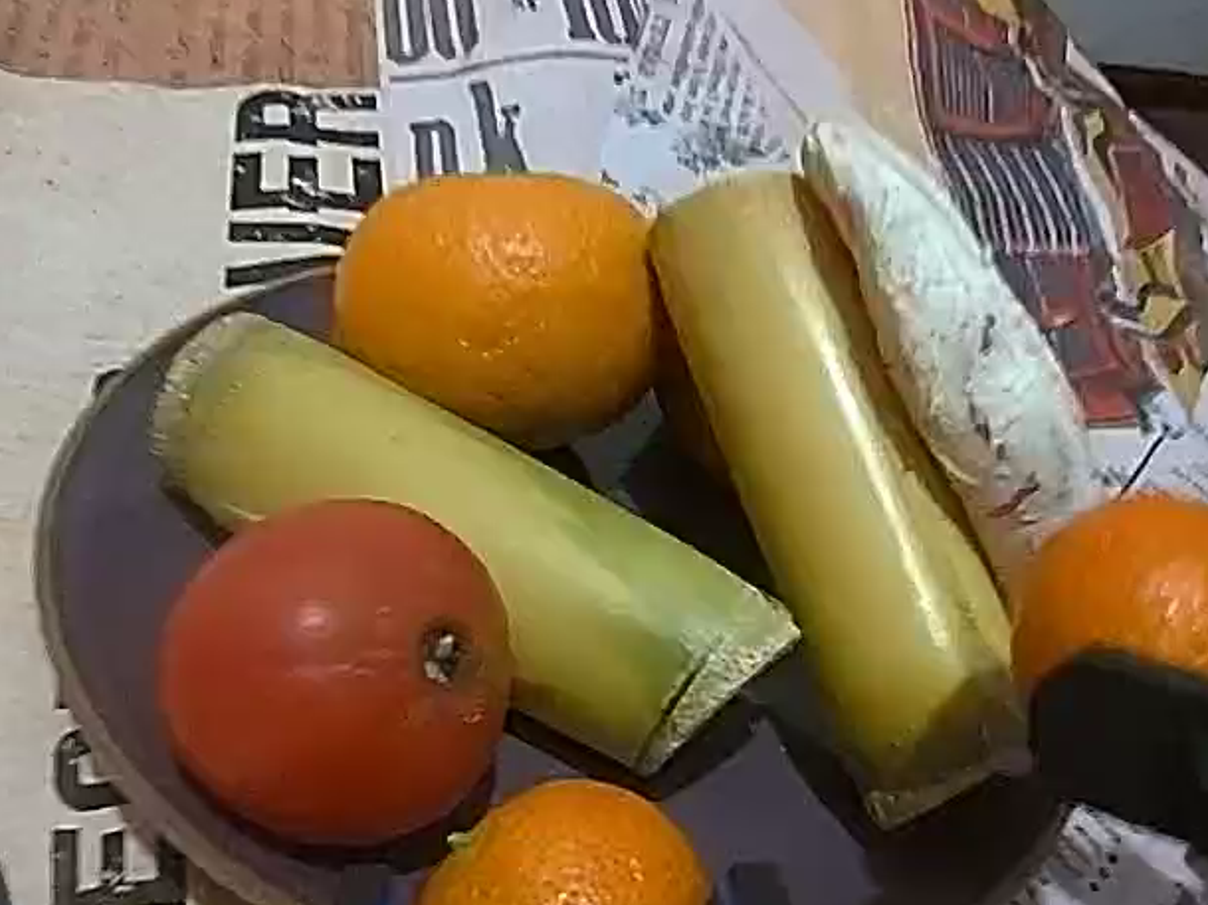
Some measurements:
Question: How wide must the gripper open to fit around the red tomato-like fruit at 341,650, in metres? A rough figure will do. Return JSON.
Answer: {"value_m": 0.05}

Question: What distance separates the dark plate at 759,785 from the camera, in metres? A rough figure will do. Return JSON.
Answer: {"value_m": 0.20}

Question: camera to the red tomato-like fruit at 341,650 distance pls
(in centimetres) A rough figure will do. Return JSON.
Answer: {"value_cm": 15}

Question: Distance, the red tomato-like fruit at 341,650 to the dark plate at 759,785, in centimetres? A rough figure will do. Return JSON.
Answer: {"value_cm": 8}

